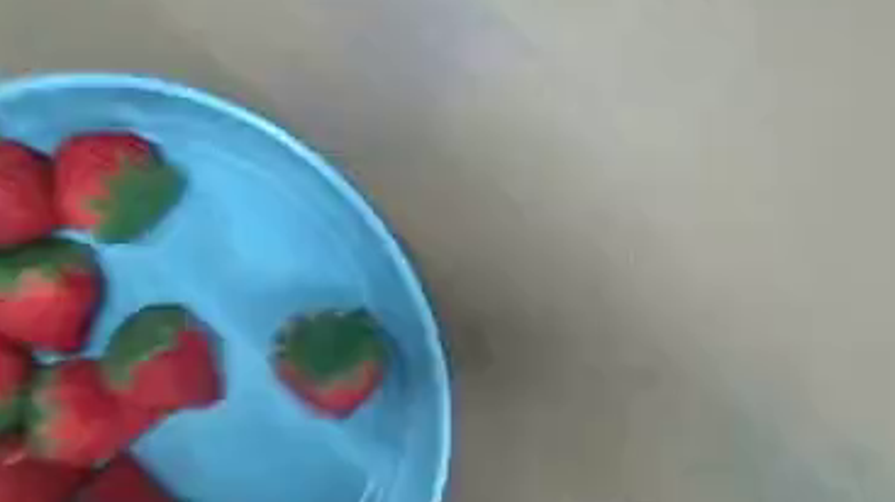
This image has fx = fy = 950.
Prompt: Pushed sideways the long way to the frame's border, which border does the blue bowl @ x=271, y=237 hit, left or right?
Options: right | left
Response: right

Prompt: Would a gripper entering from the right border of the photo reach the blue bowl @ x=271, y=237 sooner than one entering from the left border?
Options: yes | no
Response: no

